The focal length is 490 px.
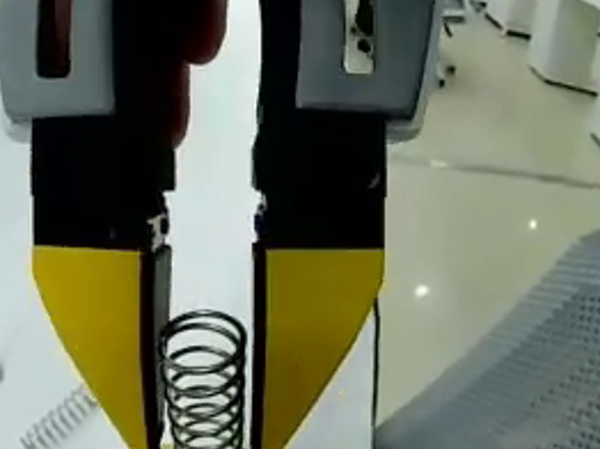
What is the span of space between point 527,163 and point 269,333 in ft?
8.002

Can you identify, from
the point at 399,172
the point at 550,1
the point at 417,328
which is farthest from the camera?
the point at 550,1

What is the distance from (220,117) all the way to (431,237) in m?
1.319

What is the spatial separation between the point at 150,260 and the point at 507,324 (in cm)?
17.8

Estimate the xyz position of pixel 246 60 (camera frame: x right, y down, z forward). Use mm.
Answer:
(-79, -257, 728)

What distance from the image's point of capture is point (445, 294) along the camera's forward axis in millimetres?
1503

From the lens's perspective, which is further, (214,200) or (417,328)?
(417,328)

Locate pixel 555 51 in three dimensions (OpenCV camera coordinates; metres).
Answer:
(1.843, -1.186, 2.930)

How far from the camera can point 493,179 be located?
2076 millimetres

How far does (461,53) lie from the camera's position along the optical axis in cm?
355.7

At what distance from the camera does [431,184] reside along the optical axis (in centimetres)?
200.6

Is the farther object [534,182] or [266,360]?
[534,182]

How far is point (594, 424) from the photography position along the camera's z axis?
154 mm

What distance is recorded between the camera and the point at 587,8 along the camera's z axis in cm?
266.7

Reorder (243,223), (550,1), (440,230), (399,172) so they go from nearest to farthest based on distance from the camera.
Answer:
(243,223) < (440,230) < (399,172) < (550,1)

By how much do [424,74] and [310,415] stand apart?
0.751ft

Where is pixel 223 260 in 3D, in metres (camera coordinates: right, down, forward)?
(-0.058, 0.027, 0.363)

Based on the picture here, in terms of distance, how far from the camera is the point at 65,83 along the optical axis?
2.85 inches

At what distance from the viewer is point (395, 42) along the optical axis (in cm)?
7.9

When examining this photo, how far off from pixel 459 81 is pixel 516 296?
1953mm

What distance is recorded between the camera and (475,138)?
7.797 feet

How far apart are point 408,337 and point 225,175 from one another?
3.448ft
